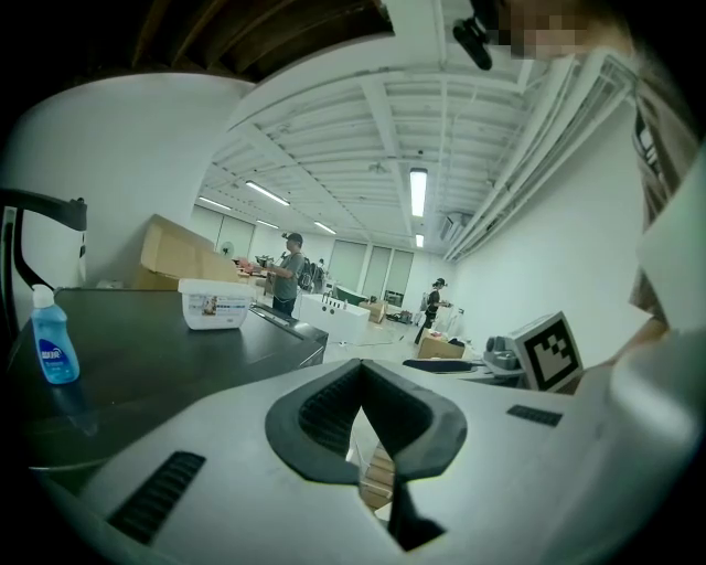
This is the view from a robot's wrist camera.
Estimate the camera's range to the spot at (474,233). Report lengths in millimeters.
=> 2476 mm
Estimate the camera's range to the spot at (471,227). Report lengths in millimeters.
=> 2348 mm
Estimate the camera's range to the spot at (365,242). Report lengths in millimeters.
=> 4791 mm
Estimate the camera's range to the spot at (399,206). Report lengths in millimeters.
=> 3254 mm
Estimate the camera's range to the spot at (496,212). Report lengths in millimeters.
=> 1619 mm
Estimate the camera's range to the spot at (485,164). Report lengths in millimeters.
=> 1387 mm
